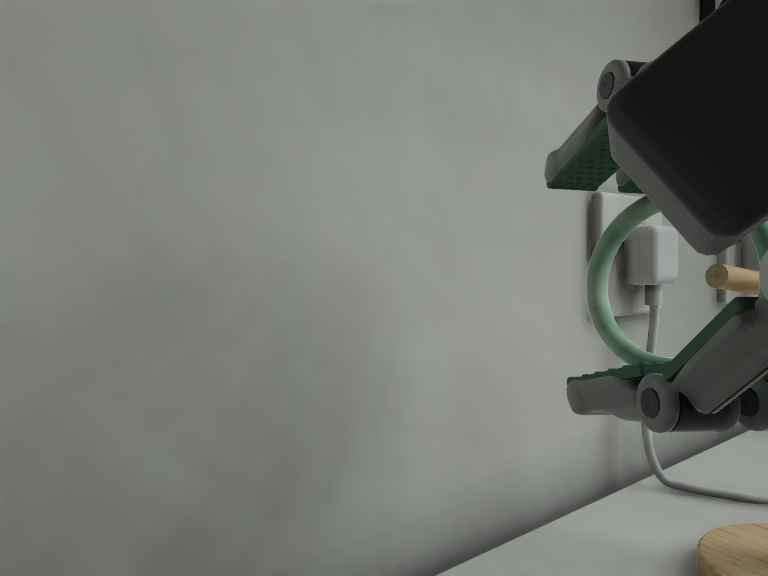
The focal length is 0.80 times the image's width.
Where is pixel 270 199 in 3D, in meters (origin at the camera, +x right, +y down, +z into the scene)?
(-0.047, -0.037, 0.257)

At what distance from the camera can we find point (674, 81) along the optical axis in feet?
0.250

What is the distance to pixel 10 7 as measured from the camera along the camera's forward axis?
0.643 feet

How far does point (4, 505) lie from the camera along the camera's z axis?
19.9cm

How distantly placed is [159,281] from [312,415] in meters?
0.090

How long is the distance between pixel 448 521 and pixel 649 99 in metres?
0.295

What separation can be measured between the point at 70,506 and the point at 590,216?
33.9 centimetres

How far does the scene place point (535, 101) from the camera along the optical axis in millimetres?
370

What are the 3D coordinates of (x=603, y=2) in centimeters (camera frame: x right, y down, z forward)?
(14.8, -19.2, 41.4)

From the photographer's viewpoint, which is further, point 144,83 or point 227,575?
point 227,575

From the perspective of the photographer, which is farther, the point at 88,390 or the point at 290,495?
the point at 290,495

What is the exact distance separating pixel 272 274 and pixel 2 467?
11.6 cm

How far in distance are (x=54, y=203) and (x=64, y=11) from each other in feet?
0.211

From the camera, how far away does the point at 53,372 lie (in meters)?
0.207

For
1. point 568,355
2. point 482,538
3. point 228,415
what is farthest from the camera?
point 568,355

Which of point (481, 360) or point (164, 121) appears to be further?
point (481, 360)

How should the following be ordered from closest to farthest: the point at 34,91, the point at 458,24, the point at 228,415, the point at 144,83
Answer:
the point at 34,91 → the point at 144,83 → the point at 228,415 → the point at 458,24

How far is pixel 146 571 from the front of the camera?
22.8 cm

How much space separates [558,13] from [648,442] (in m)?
0.288

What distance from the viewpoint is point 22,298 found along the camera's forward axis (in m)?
0.200

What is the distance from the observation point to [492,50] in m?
0.344

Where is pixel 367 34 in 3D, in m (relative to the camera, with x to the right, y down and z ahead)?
(-0.008, -0.118, 0.287)

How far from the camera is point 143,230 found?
224 mm
